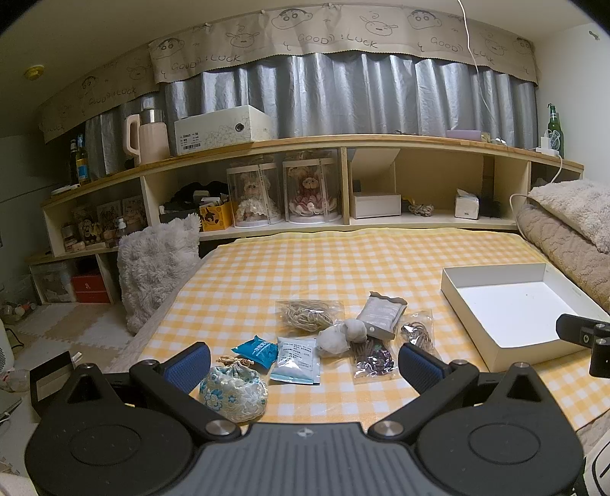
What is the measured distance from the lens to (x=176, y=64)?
0.90m

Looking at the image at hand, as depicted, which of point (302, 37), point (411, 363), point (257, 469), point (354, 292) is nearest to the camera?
point (257, 469)

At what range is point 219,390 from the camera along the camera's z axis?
31.5 cm

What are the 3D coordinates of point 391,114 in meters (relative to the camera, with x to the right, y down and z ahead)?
(0.357, -0.673, 0.985)

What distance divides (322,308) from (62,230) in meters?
1.40

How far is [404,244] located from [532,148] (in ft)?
3.28

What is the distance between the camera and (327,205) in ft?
3.01

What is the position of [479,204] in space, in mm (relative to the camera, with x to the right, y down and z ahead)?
(631, -268, 864)

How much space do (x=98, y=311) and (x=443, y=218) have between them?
145.7 cm

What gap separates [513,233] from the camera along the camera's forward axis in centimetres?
84.3

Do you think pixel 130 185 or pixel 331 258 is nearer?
pixel 331 258

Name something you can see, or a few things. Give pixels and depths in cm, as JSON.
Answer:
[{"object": "white cotton wad", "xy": [341, 336], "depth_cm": 41.3}, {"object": "yellow checked cloth", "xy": [343, 267], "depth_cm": 67.7}, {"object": "grey foil pouch", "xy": [382, 317], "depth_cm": 46.5}, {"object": "blue sachet", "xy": [254, 351], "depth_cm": 40.6}, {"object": "floral drawstring pouch", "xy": [233, 393], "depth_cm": 31.1}, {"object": "pale blue packet", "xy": [296, 361], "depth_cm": 39.2}]

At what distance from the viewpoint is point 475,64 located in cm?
80.0

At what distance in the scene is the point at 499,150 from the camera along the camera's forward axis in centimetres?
71.6

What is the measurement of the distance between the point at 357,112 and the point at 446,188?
480 mm

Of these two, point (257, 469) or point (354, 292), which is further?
point (354, 292)

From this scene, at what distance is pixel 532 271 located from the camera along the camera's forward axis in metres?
0.53

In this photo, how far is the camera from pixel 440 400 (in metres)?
0.07
